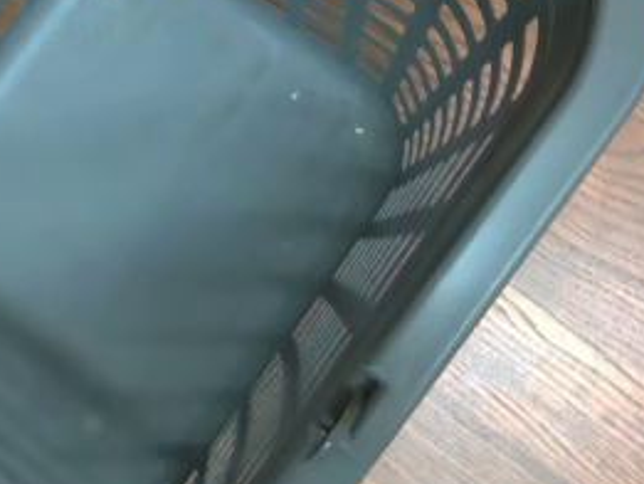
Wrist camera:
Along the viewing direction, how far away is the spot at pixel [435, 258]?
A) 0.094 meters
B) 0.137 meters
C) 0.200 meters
C
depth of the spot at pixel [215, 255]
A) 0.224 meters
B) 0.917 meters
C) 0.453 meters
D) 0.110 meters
C
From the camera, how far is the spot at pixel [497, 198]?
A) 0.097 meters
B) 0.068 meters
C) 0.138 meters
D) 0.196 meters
D
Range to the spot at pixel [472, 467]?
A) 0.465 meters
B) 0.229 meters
A
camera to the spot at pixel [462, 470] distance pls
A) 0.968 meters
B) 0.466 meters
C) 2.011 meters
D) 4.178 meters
B
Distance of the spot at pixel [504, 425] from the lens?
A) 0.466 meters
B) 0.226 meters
A
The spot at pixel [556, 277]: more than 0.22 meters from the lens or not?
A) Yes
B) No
A
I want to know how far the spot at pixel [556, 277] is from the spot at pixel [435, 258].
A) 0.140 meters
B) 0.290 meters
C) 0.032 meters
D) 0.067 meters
B
